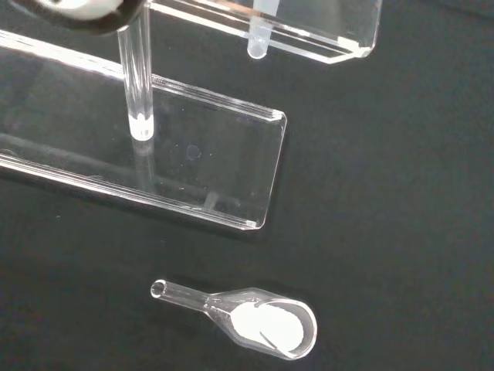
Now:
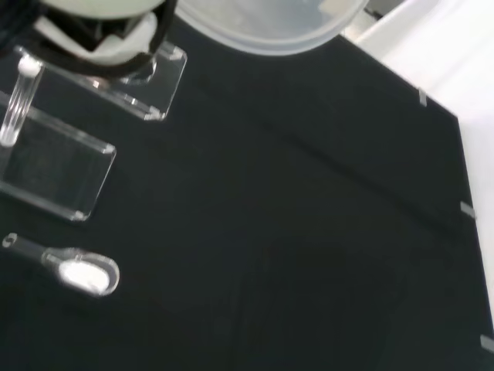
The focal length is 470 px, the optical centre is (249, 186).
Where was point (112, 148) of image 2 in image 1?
[280, 114]
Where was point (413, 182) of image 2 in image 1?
out of view
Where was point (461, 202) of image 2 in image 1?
out of view
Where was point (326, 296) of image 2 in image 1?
out of view
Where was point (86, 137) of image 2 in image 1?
[244, 104]
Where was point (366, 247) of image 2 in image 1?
out of view
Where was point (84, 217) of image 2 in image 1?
[256, 228]
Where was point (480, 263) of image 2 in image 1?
out of view
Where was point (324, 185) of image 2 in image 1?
out of view
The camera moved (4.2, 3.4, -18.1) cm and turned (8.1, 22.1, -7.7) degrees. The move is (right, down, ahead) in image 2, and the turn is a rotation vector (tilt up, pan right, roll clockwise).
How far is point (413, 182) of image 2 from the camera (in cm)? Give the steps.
Match in image 1: out of view, so can't triangulate
Depth ≈ 86.1 cm
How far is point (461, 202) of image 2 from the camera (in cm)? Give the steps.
Match in image 1: out of view, so can't triangulate
Depth ≈ 92.7 cm
